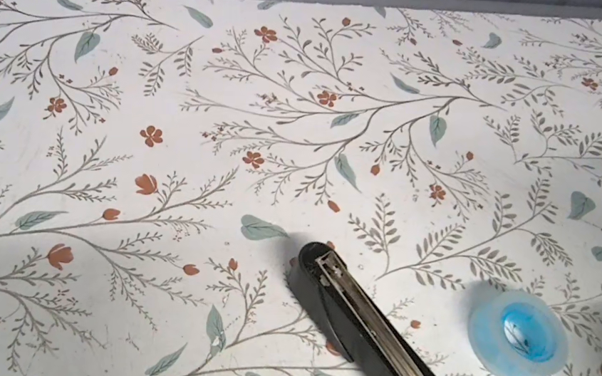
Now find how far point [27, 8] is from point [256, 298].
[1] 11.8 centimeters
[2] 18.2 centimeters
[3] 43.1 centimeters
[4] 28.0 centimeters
[4]
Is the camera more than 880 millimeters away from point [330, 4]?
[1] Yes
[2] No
[2]
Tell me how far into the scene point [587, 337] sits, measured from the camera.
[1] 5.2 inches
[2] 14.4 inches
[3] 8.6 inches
[2]
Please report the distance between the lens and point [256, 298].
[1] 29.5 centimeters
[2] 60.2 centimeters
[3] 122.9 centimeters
[1]
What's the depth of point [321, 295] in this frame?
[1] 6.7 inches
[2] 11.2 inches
[2]
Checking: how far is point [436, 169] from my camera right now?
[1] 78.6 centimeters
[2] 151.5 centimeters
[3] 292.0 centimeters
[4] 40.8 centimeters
[4]
